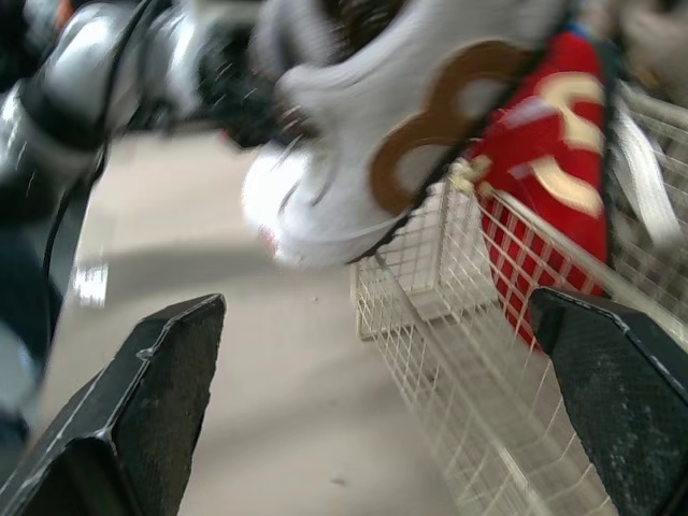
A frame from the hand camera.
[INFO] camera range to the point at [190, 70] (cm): 21.6
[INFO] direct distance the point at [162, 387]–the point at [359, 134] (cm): 8.7
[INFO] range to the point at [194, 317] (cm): 8.2
